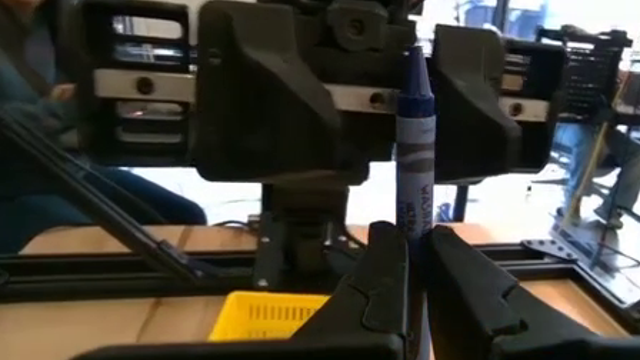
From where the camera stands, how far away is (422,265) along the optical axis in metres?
0.086

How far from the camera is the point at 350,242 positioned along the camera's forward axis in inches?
24.72

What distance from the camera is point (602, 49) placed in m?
2.075

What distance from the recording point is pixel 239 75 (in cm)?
14.6

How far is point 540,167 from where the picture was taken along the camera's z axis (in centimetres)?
19.4

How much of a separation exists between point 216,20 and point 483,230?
0.667 metres

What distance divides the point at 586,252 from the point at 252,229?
2.461 m

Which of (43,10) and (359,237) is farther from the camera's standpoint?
(43,10)

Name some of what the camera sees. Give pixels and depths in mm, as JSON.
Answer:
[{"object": "blue crayon", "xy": [416, 153], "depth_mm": 97}]

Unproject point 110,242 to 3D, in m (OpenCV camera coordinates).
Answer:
(-0.282, 0.084, 0.676)

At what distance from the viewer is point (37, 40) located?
110.3cm

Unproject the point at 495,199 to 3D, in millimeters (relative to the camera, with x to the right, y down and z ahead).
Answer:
(1242, 138, 3169)

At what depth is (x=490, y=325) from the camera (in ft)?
0.198

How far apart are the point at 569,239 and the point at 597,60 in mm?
1132

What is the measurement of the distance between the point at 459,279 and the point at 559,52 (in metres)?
0.145

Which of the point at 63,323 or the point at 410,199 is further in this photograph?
the point at 63,323

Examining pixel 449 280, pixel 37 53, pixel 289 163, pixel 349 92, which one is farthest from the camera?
pixel 37 53

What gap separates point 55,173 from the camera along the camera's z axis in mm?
511
